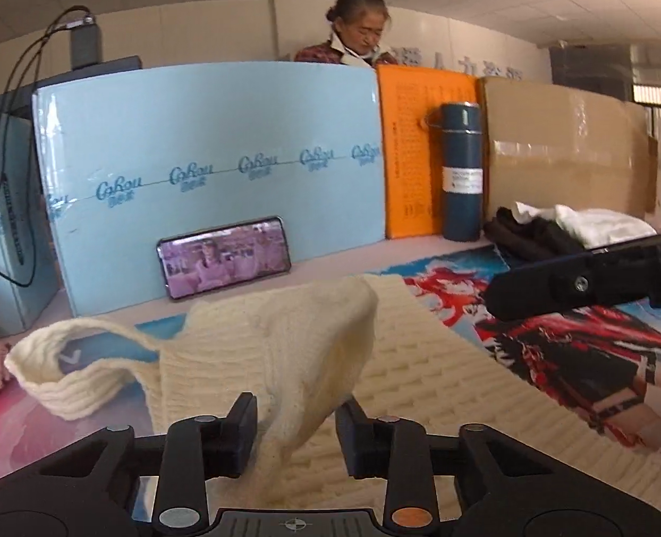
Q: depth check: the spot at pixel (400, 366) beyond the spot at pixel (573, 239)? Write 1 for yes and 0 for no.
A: 0
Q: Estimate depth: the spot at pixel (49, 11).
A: 242.5 cm from the camera.
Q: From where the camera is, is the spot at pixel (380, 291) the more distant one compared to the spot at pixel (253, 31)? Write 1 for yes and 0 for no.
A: 0
